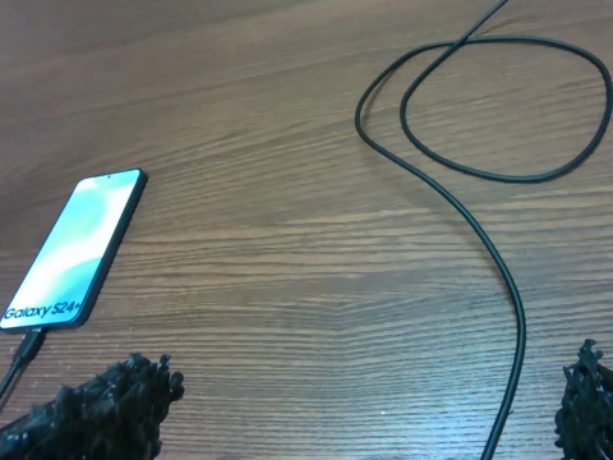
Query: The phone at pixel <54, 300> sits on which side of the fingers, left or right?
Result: Left, judging by the image.
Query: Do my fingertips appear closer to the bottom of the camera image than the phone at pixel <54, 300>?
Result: Yes.
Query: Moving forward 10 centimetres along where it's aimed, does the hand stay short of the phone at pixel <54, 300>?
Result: yes
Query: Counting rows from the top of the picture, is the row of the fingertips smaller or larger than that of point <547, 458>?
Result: The row number is smaller for the fingertips.
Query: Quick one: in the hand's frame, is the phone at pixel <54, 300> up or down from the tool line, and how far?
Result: You'd move 11.5 centimetres down.
